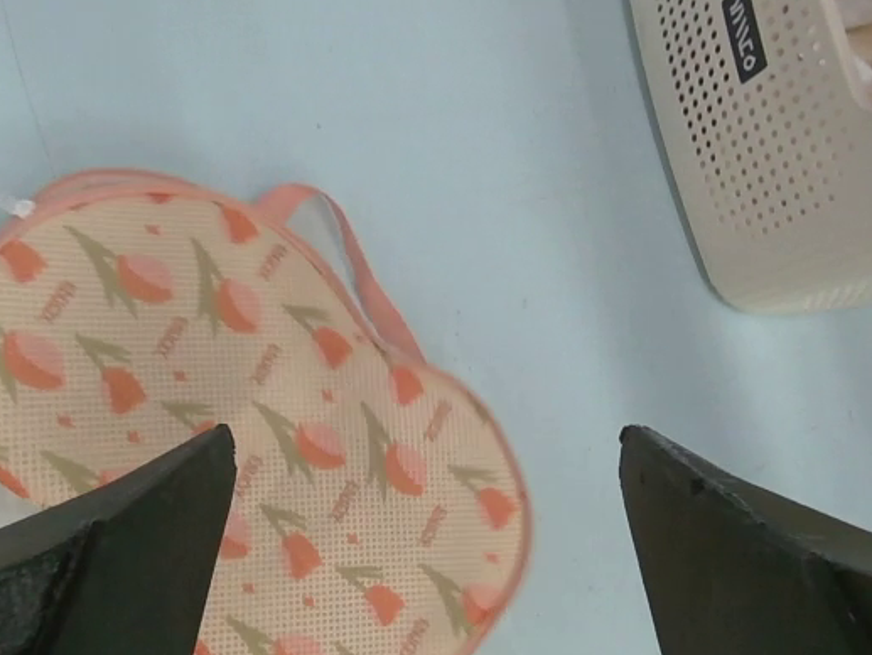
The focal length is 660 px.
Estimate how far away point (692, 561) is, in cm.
11.0
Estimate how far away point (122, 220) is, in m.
0.33
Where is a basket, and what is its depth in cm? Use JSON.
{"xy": [825, 201], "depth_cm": 38.3}
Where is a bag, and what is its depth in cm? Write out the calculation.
Pixel: (150, 311)
Endpoints: (28, 216), (488, 629)
Apparent size = √((488 − 28)² + (629 − 216)²) = 618 px
Real size ≈ 30.3 cm
Depth = focal length × real size ÷ apparent size = 660 × 30.3 ÷ 618 = 32.4 cm
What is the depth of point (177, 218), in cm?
34.0
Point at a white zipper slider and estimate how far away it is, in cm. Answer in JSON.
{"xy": [9, 203], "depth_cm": 35.2}
